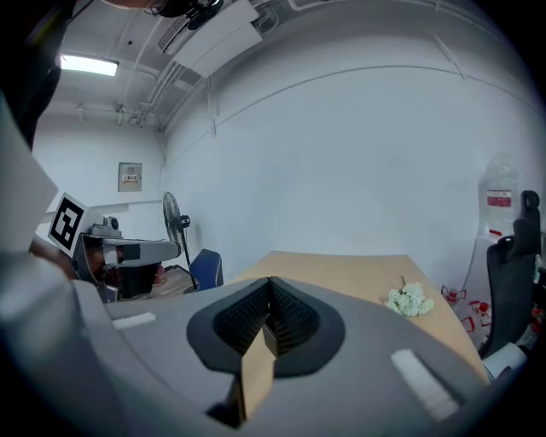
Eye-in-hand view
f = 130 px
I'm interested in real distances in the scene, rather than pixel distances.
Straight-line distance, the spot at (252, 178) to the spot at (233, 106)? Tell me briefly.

I'd say 0.914 m.

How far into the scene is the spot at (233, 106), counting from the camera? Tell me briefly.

It's about 1.138 m away.

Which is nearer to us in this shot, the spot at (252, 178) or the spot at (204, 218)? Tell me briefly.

Pretty sure it's the spot at (252, 178).

